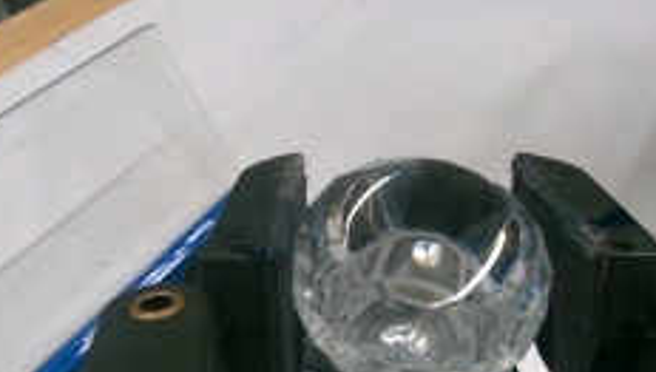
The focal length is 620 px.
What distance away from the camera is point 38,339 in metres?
0.271

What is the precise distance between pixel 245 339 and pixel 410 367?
0.074ft

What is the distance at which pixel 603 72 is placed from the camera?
0.391m

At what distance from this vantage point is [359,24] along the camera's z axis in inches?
17.83

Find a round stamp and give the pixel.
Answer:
[421,271]

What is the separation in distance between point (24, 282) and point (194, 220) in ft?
0.270

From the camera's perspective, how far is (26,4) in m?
1.945

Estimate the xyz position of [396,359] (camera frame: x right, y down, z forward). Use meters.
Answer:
(0.009, 0.023, 0.081)

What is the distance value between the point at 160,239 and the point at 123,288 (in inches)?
1.24

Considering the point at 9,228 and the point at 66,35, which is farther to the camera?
the point at 66,35

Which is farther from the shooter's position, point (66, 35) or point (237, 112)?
point (66, 35)

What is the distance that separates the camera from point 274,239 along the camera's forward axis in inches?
3.33

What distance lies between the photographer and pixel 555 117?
36.0 centimetres

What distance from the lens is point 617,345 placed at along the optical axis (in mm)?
80

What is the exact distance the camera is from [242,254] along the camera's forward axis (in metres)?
0.081

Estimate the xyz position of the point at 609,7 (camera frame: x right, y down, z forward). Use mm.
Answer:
(208, -132, 453)

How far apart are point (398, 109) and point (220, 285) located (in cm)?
30.6
